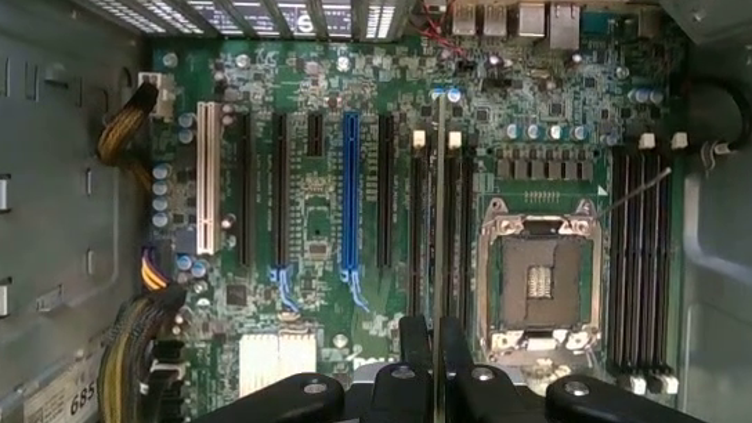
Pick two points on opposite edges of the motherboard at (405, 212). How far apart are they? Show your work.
True span ≈ 32.1 cm
Endpoints: (151, 230), (679, 193)
Span in pixels = √((679 - 151)² + (230 - 193)²) = 529 px
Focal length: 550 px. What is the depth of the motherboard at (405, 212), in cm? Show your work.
Depth = focal length × true span / span in pixels = 550 × 32.1 / 529 = 33.4 cm
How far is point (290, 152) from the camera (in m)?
0.322
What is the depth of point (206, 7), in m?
0.251
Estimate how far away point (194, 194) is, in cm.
31.8
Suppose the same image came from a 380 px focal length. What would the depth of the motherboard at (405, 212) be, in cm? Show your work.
Depth = focal length × true span / span in pixels = 380 × 32.1 / 529 = 23.1 cm
